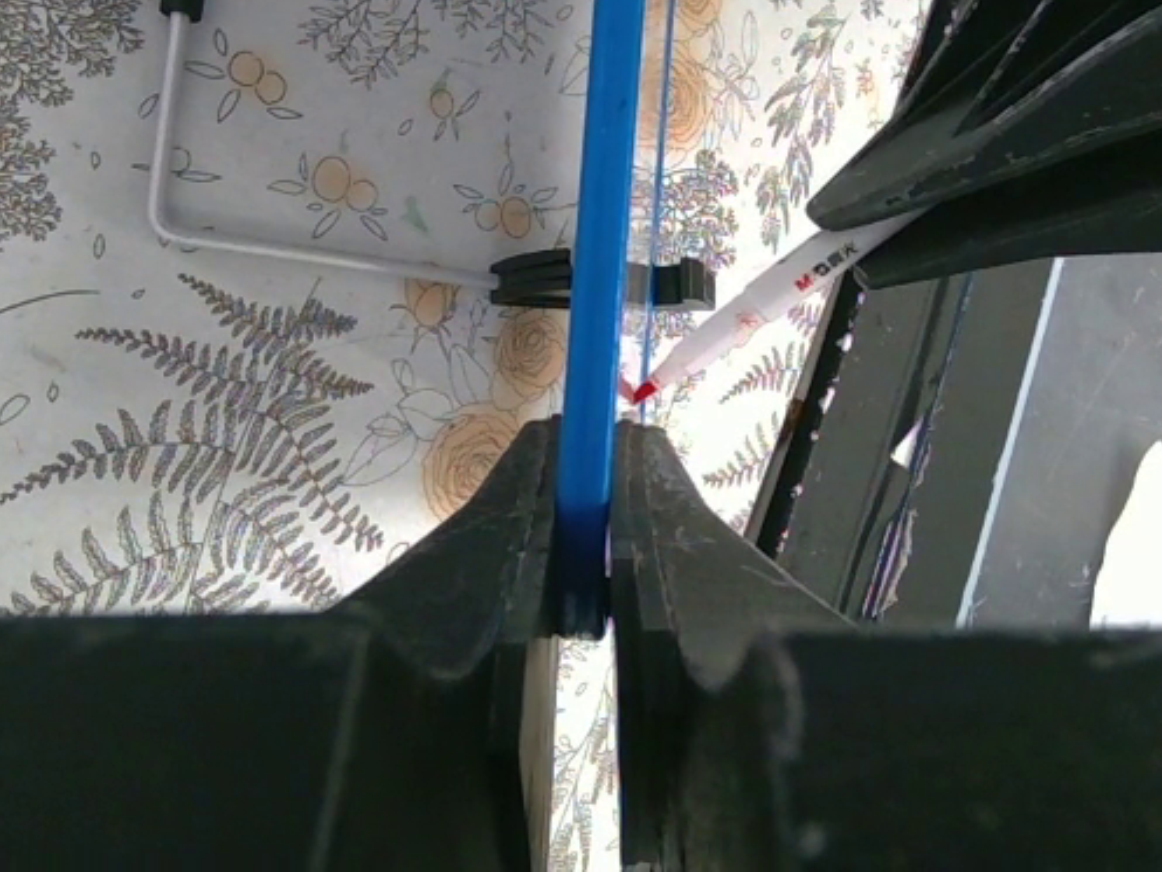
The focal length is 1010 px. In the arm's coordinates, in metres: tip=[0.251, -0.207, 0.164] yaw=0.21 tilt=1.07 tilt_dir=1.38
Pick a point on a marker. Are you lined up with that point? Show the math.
Marker: pixel (824, 258)
Spot straight below the gripper: (278, 418)
Error right in the image ≈ 0.073 m
Error up in the image ≈ 0.037 m
Image right, in the arm's axes = (cos(yaw), sin(yaw)) = (cos(0.21), sin(0.21)) = (0.978, 0.208)
Image up, in the arm's axes = (-sin(yaw), cos(yaw)) = (-0.208, 0.978)
Move = error right × image right + error up × image up = 0.073 × (0.978, 0.208) + 0.037 × (-0.208, 0.978) = (0.064, 0.051) m
Target = tip + move = (0.251, -0.207) + (0.064, 0.051) = (0.315, -0.156) m
Length of the move = √(0.064² + 0.051²) = 0.082 m
Lined up (within 0.02 m)? 0.082 ≥ 0.02, so no
